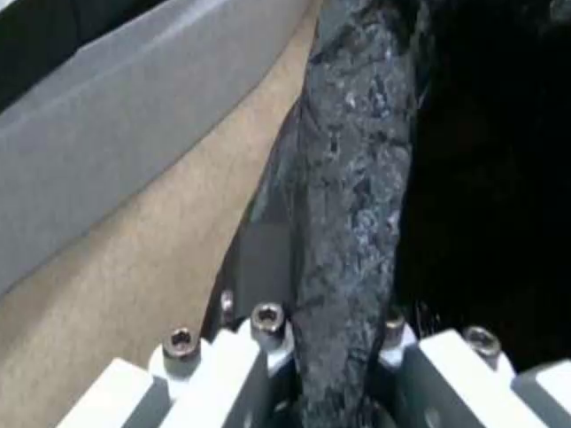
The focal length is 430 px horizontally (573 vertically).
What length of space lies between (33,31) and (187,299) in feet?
0.95

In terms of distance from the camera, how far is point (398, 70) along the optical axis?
11.1 centimetres

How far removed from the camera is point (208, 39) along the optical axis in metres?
0.63

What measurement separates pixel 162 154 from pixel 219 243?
0.14 meters

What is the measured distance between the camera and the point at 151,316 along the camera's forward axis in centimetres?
53.4

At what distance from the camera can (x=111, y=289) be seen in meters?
0.55

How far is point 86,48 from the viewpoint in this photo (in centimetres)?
50.1

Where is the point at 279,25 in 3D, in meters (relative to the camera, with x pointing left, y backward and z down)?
(0.012, -0.819, -0.268)

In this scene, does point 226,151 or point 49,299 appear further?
point 226,151

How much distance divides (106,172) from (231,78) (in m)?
0.25

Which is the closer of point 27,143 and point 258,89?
point 27,143

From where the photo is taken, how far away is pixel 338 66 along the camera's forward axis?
0.11 m

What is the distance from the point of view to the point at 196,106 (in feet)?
2.19

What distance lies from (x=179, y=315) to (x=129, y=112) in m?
0.21

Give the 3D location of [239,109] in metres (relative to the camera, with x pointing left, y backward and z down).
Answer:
(0.082, -0.770, -0.140)

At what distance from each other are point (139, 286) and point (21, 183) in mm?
167

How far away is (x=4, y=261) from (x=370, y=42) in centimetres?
52.6

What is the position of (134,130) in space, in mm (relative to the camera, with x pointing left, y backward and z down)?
(206, -576, -85)

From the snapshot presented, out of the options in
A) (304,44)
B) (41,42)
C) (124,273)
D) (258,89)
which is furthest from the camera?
(304,44)

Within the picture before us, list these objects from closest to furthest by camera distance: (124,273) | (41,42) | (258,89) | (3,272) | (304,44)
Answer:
(41,42), (3,272), (124,273), (258,89), (304,44)

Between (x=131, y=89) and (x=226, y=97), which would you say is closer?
(x=131, y=89)

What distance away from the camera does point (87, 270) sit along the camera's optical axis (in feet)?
1.81

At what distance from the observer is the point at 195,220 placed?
2.051 feet
